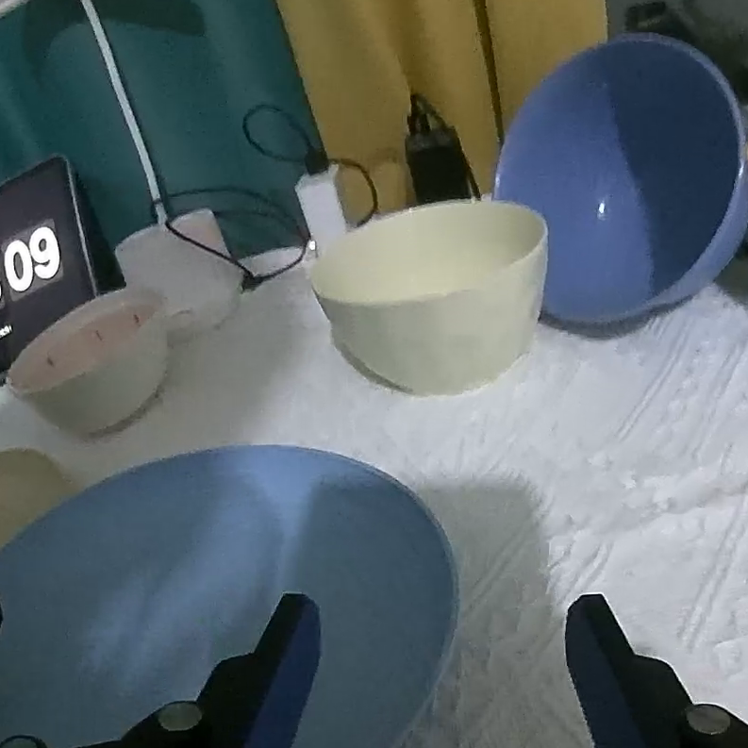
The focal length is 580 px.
depth from camera for the blue deep plate
Give it in meters.
Answer:
0.216 meters
how wide would u say the cream bowl is
Give it in meters.
Answer:
0.100 meters
How far away does the cream bowl sit from the point where this was shot in meters?
Answer:
0.230 meters
